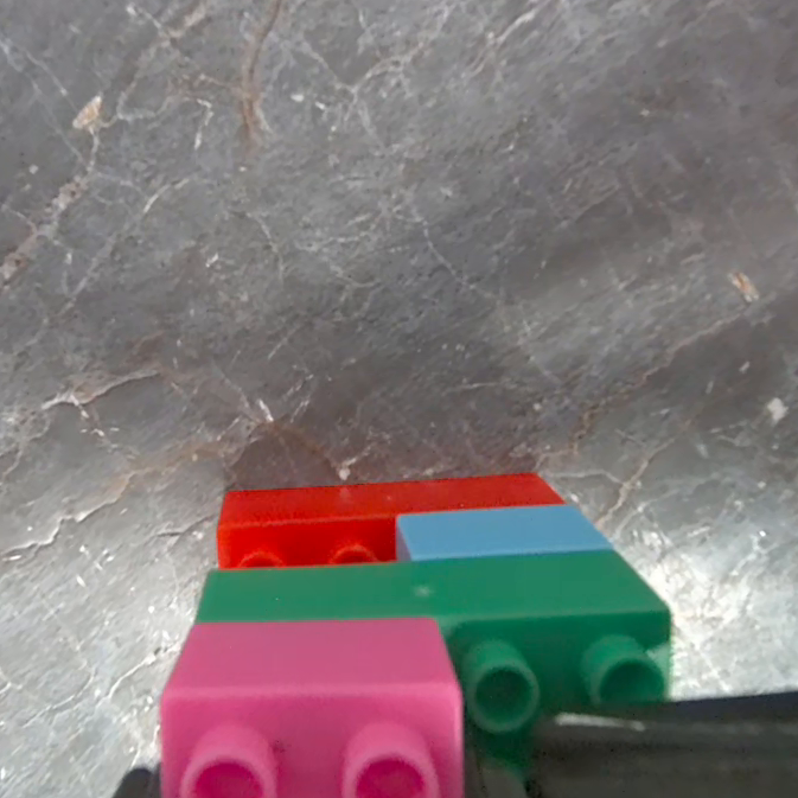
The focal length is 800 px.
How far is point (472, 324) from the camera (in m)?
0.154
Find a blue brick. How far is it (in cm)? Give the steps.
Location: (514, 528)
Endpoints: (398, 537), (593, 527)
Size in pixels = sqrt((593 - 398)^2 + (537 - 527)^2) = 195 px
Real size: about 3.2 cm
Depth = focal length * real size / size in pixels = 800 * 3.2 / 195 = 13.1 cm
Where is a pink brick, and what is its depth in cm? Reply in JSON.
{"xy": [308, 715], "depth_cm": 8.2}
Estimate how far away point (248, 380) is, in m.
0.154
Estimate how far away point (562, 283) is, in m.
0.154
